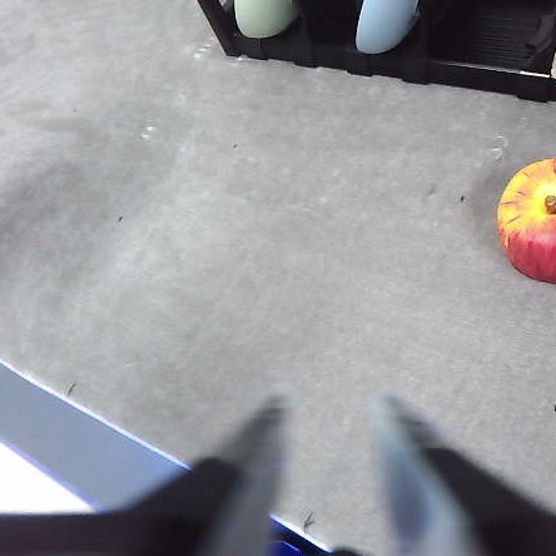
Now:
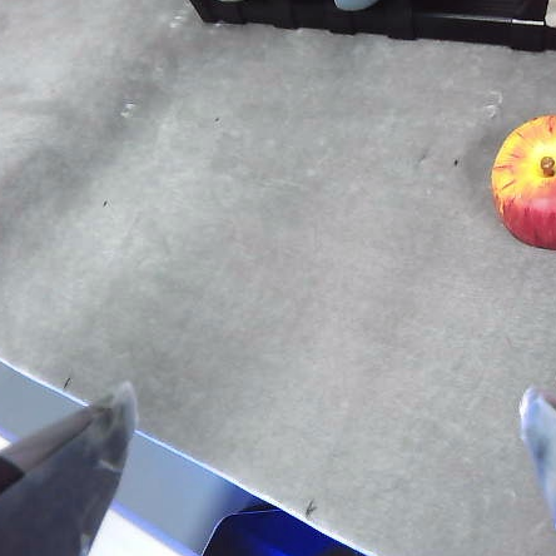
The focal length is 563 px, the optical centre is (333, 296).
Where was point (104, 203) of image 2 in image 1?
[119, 218]
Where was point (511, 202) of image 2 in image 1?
[516, 235]
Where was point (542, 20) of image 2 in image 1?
[548, 73]
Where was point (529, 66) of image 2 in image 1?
[533, 115]
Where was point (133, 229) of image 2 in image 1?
[147, 244]
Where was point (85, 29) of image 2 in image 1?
[111, 54]
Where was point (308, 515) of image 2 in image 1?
[306, 528]
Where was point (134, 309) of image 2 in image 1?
[143, 321]
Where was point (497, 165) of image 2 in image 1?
[504, 201]
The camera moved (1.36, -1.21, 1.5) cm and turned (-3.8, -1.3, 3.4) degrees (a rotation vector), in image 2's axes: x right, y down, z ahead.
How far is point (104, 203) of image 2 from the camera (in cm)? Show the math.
Same point in image 1: (119, 218)
Lens distortion: small
Corrected for the turn = (119, 218) rotated by (3.8, 1.3, -3.4) degrees = (126, 193)
Shift in x = 126 - 104 = 22 px
Pixels from centre = 126 - 333 = -207 px
Depth = (focal length * move right - pixels from centre * move ahead) / shift = (563 * 1.36 - (-207) * 1.5) / 22 = (765.68 - (-310.5)) / 22 = 1076.18 / 22 = 48.9 cm
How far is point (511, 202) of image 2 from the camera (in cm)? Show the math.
Same point in image 1: (516, 235)
Lens distortion: small
Corrected for the turn = (516, 235) rotated by (3.8, 1.3, -3.4) degrees = (527, 185)
Shift in y = 185 - 202 = -17 px
Pixels from centre = 185 - 296 = -111 px
Depth = (focal length * move down - pixels from centre * move ahead) / shift = (563 * (-1.21) - (-111) * 1.5) / (-17) = (-681.23 - (-166.5)) / (-17) = -514.73 / (-17) = 30.3 cm
